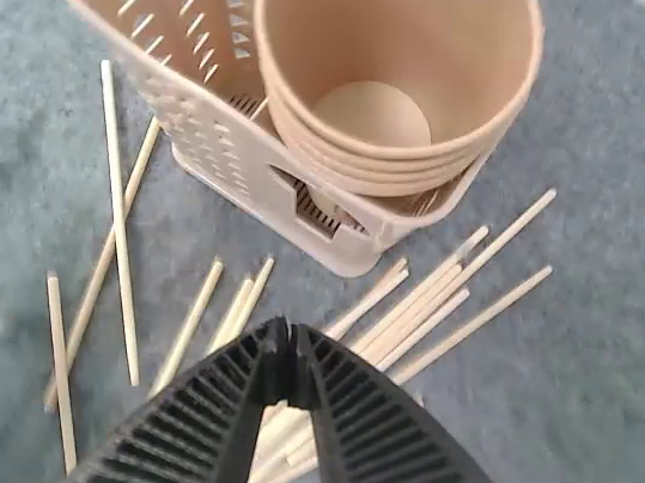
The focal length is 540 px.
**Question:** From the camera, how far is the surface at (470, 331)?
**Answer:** 317 mm

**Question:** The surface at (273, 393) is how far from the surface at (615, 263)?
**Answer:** 291 mm

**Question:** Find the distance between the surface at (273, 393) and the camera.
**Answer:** 119 mm

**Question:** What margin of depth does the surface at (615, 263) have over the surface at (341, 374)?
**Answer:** 224 mm

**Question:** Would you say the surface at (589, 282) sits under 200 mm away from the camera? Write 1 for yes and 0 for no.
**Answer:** 0

